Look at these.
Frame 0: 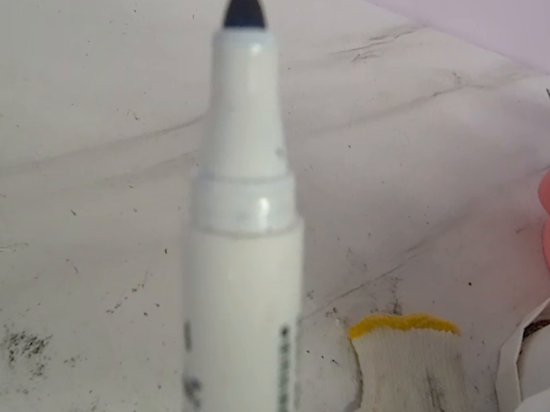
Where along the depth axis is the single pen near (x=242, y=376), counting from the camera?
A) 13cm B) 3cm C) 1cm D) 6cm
D)

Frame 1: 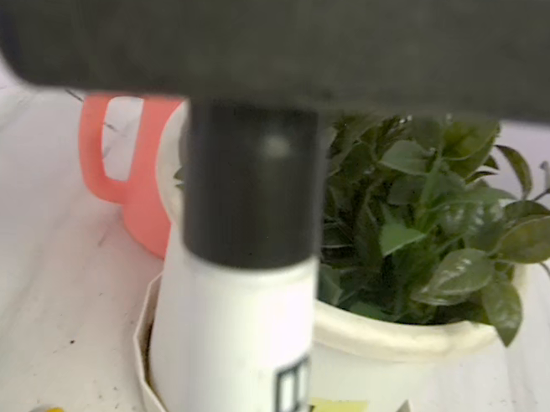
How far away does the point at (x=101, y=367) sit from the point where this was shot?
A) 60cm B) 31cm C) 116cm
B)

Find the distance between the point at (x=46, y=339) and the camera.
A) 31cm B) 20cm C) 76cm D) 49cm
A)

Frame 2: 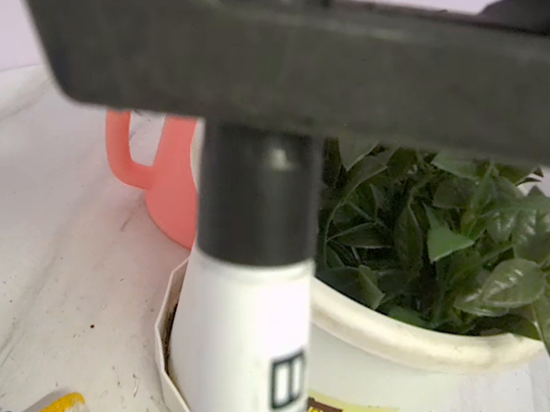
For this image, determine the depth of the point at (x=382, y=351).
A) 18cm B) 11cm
A)

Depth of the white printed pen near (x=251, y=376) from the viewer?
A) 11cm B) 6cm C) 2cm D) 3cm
B)

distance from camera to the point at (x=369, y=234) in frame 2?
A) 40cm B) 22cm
B)

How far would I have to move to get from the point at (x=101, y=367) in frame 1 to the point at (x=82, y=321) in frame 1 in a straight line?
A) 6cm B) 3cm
B)

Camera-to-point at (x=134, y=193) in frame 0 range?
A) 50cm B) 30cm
B)

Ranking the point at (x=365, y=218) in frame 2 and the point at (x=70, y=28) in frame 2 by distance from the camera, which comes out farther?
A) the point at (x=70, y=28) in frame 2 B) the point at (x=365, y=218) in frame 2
B)

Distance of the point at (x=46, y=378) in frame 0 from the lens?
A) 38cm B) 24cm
B)

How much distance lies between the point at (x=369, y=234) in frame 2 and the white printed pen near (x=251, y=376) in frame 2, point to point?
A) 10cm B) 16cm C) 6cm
B)

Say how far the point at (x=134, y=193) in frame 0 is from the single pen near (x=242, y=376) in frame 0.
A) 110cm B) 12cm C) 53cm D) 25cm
D)

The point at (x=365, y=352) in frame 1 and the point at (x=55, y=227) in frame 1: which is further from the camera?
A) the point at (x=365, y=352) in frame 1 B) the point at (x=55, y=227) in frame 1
B)

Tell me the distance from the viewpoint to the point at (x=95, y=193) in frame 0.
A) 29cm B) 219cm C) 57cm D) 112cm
A)

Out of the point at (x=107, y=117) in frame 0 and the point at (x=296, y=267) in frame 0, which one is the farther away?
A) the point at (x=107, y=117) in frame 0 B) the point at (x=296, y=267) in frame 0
A)

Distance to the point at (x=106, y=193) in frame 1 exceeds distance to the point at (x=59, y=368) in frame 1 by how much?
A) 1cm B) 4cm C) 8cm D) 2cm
C)

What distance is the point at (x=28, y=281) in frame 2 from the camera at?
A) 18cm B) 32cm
B)

